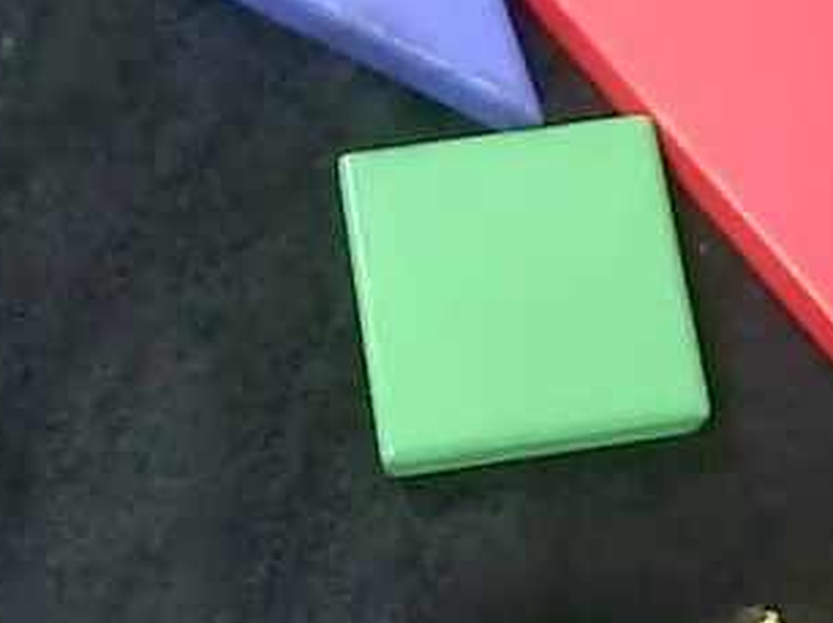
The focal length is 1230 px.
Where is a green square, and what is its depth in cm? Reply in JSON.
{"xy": [526, 316], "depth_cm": 13.2}
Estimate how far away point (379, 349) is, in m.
0.132
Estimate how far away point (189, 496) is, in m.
0.141
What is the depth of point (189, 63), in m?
0.147
